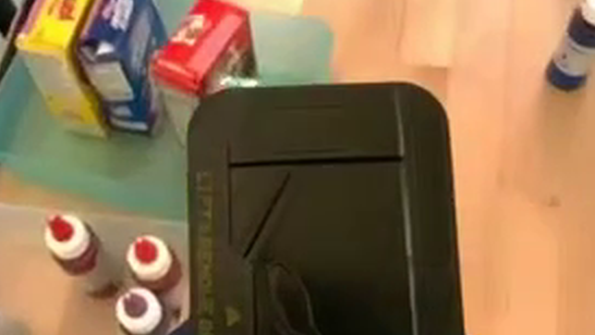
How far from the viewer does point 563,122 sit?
61.4cm

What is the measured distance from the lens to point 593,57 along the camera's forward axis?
1.938 feet

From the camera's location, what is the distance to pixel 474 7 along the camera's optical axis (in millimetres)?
673

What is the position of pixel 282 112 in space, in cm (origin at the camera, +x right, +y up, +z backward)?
(-0.2, 0.7, -8.7)

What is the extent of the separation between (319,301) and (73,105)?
1.745 feet

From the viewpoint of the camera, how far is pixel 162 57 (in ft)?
1.650

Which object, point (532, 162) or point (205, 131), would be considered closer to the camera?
point (205, 131)

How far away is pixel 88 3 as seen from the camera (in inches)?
20.76

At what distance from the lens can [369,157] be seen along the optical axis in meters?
0.085

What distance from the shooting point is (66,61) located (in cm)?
51.9

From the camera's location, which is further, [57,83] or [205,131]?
[57,83]

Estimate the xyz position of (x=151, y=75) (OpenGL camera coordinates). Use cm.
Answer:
(-10.7, 6.6, -51.2)

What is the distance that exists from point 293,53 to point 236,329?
1.733 feet

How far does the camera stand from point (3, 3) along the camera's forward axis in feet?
2.249

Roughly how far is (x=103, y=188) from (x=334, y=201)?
53.0cm

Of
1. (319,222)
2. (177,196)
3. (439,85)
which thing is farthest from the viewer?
(439,85)

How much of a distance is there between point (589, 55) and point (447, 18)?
0.133 meters

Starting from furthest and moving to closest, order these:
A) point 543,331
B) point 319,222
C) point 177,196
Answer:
point 177,196 > point 543,331 > point 319,222

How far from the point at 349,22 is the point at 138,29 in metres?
0.219

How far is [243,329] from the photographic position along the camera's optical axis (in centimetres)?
7.8

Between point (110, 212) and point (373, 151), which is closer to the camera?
point (373, 151)

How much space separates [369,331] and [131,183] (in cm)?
53.9

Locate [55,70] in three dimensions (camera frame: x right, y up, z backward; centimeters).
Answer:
(-18.4, 7.3, -52.9)
